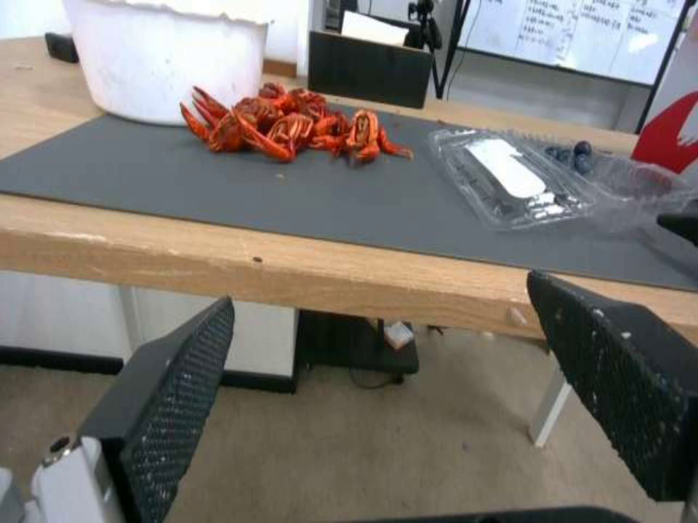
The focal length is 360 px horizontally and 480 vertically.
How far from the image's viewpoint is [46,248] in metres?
0.214

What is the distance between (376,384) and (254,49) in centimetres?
100.2

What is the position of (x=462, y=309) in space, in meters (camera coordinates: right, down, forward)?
(0.075, 0.022, 0.231)

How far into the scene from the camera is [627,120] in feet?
9.400

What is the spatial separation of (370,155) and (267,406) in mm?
896

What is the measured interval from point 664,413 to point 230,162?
12.86 inches

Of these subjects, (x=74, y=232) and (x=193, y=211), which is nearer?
(x=74, y=232)

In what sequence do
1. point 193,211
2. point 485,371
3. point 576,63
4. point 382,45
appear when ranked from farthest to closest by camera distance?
point 576,63 > point 485,371 > point 382,45 > point 193,211

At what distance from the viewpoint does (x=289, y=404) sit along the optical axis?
3.723 feet

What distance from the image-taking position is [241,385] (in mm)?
1150

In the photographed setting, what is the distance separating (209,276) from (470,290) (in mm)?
168

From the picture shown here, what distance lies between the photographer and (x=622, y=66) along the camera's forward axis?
250.7cm

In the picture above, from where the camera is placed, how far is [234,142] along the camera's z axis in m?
0.347

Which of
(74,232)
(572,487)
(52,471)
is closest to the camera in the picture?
(52,471)

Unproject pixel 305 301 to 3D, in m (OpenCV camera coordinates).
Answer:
(-0.027, 0.018, 0.227)

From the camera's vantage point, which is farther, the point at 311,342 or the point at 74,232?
the point at 311,342

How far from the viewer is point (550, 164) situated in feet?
1.206

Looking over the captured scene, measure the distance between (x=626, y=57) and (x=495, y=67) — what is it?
34.28 inches

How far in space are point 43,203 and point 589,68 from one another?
3.142 meters

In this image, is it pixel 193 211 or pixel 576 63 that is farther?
pixel 576 63

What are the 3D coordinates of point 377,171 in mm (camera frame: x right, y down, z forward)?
(31, -73, 370)

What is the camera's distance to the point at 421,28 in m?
1.801

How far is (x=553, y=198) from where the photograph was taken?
0.310m
